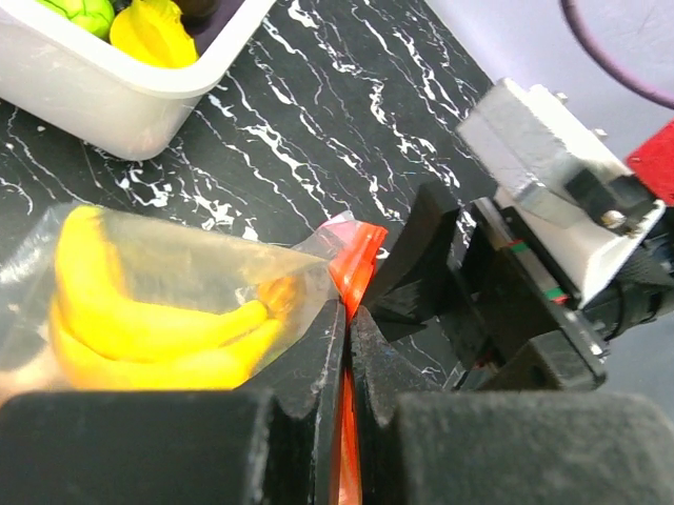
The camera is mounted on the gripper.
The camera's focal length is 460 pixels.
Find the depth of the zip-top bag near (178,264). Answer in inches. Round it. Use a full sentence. The camera sees the zip-top bag near (178,264) at a depth of 12 in.
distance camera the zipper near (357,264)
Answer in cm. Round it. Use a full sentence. Seen from the camera, the zipper near (357,264) lies at a depth of 15 cm.
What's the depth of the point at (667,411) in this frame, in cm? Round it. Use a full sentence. Measured from the camera, the point at (667,411) is 62 cm away.
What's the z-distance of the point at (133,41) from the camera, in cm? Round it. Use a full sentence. The point at (133,41) lies at roughly 35 cm from the camera.
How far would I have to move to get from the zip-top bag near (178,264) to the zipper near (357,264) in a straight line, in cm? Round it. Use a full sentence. The zip-top bag near (178,264) and the zipper near (357,264) sit about 21 cm from each other.
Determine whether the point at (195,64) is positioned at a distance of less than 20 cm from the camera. No
